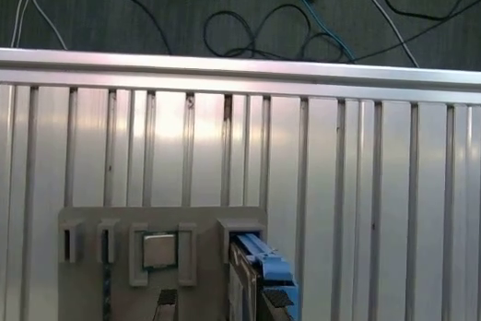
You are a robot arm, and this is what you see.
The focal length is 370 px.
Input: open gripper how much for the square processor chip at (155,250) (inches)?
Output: Close to 1.2in.
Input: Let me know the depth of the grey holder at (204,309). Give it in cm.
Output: I'd estimate 36.4cm.
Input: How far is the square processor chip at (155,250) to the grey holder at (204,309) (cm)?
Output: Just about 7.8cm.
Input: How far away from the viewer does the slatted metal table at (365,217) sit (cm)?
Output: Estimated at 38.3cm.
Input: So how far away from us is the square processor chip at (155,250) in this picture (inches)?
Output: 14.0in or so.
